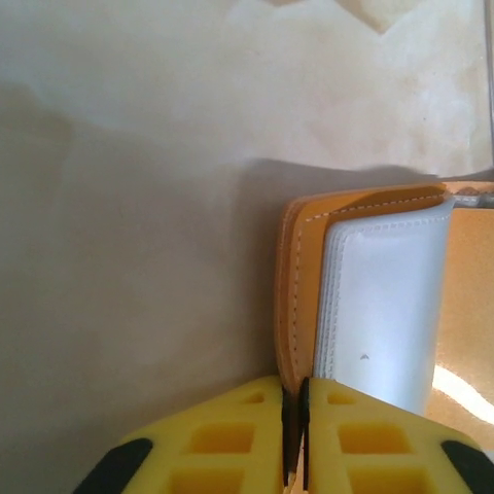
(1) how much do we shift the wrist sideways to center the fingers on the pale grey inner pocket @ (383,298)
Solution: Right by 1.9 cm.
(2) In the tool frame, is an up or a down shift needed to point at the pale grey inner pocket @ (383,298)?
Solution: Up.
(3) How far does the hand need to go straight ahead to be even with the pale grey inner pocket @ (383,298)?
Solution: Around 0.8 cm.
